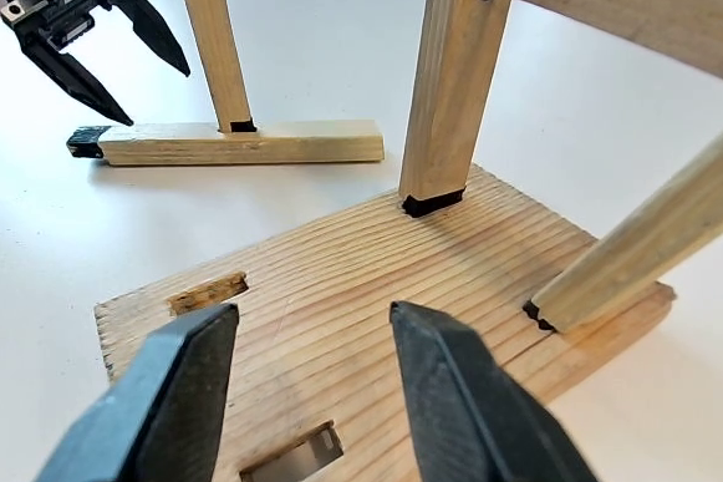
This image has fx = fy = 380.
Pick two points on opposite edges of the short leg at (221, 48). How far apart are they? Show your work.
True size ≈ 2.2 cm
Endpoints: (200, 54), (234, 46)
Apparent size = sqrt((234 - 200)^2 + (54 - 46)^2) = 35 px
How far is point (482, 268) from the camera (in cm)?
17.8
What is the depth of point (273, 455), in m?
0.128
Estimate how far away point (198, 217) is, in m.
0.241
